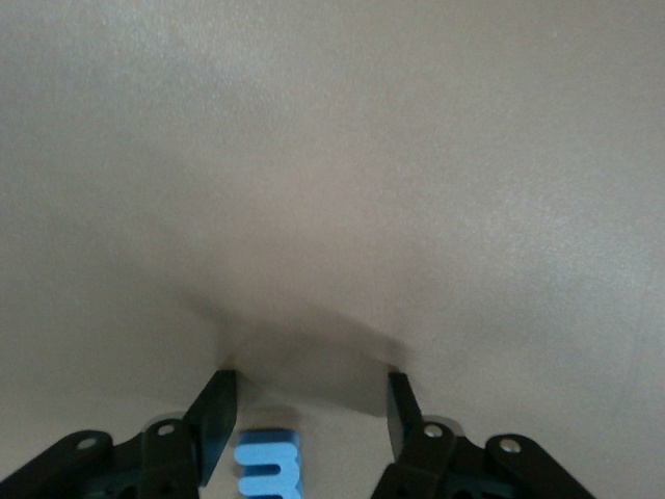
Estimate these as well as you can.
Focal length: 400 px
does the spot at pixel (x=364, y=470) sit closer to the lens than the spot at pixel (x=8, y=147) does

no

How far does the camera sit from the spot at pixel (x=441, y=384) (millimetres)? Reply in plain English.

I'd say 153 millimetres.

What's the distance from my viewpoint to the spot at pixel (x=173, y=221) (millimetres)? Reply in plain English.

The camera is 139 millimetres from the spot at pixel (x=173, y=221).

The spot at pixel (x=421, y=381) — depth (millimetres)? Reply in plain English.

Depth: 153 millimetres.

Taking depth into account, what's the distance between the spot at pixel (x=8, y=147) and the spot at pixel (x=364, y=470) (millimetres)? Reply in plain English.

Around 173 millimetres.

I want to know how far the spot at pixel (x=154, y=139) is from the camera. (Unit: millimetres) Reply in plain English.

The camera is 133 millimetres from the spot at pixel (x=154, y=139).

